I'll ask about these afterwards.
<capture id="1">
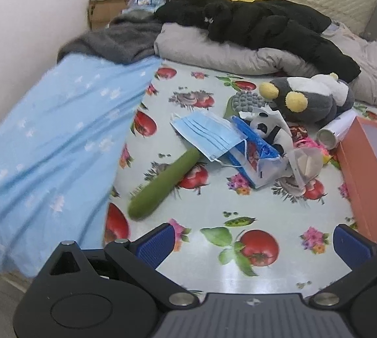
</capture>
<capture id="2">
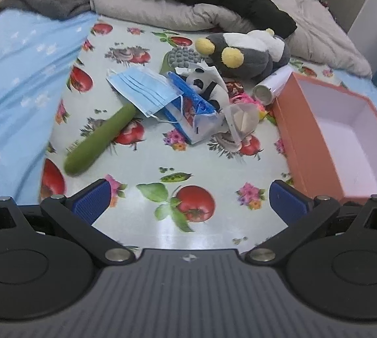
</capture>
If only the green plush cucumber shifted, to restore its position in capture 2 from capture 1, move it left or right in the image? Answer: Left
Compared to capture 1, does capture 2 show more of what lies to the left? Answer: No
